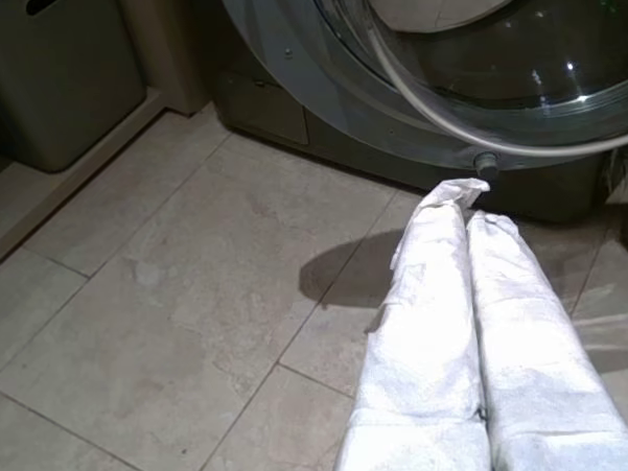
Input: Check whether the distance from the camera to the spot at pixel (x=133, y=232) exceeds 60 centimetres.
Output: yes
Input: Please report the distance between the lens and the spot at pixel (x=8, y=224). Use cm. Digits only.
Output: 112.9
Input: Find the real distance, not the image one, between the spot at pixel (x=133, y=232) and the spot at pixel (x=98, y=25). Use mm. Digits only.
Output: 323
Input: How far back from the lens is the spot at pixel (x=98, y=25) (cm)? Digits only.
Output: 110.3
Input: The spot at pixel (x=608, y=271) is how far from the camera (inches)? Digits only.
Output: 38.3
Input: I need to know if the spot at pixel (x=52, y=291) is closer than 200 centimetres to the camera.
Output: yes
